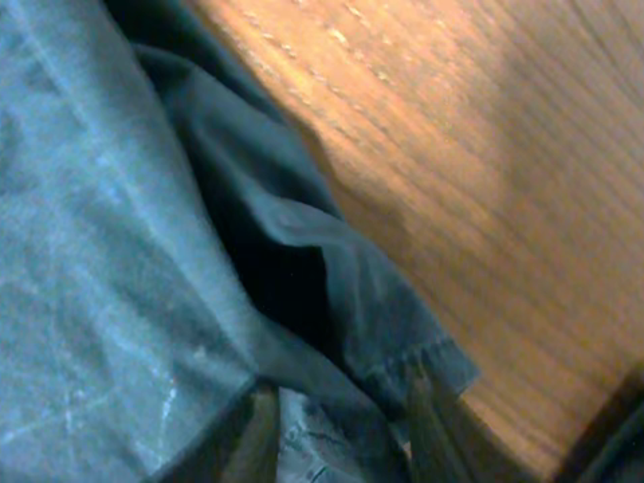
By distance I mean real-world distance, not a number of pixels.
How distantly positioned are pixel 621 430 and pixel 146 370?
148mm

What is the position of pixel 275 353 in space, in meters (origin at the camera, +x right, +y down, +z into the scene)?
(-0.011, 0.027, 0.106)

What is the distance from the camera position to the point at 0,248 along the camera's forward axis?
110mm

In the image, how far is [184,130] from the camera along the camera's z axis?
108 millimetres

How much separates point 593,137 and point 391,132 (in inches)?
2.61

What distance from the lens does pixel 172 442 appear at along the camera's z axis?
0.397 feet

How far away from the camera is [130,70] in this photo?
10.2cm

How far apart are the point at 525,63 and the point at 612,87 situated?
3.1cm

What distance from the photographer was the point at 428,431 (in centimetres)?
6.9

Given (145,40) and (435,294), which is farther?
(435,294)

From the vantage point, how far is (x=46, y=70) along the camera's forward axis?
10.2 cm

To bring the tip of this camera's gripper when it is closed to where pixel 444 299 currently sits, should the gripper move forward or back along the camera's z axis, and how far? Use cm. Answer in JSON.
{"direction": "forward", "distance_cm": 3.7}

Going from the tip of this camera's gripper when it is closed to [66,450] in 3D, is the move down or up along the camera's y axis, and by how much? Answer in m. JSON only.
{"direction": "down", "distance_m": 0.021}

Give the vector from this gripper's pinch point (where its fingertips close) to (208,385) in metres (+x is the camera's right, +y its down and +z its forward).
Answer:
(-0.035, 0.005, 0.024)

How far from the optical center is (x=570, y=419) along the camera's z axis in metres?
0.144

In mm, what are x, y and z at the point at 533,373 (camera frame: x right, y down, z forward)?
(70, 44, 140)

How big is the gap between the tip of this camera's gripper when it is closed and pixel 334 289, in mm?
28

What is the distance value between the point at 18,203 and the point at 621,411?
195 mm

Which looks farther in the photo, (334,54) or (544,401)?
(544,401)

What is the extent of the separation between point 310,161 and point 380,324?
47 millimetres

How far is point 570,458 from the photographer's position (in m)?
0.146

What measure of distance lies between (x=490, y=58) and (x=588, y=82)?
3.4cm

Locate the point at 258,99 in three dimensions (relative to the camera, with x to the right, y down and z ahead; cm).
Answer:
(-1.7, -3.7, 11.5)

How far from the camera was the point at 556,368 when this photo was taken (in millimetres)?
141
